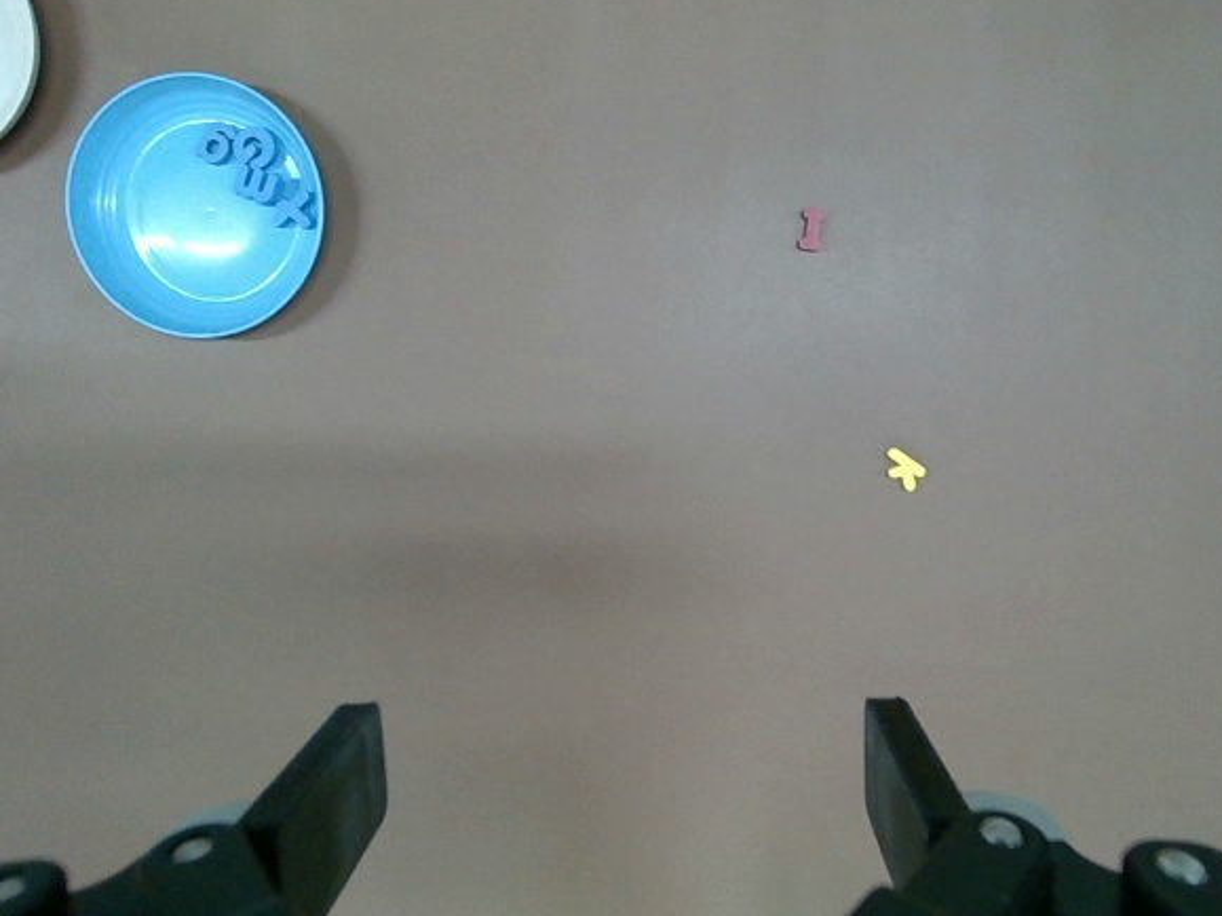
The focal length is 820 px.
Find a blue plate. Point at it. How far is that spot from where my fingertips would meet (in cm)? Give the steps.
Where the fingertips would meet: pixel (626, 710), depth ≈ 16.4 cm
Blue plate: pixel (172, 241), depth ≈ 64.1 cm
Ahead = object depth - fingertip depth = 64.1 - 16.4 = 47.7 cm
Right of the fingertips ≈ -39.1 cm
Down from the fingertips ≈ -19.5 cm
Distance = √(ahead² + right² + down²) = √(47.7² + (-39.1)² + (-19.5)²) = 64.7 cm
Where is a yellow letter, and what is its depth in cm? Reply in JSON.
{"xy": [904, 465], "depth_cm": 65.1}
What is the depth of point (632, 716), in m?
0.673
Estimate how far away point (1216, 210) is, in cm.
63.0
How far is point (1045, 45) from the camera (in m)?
0.622
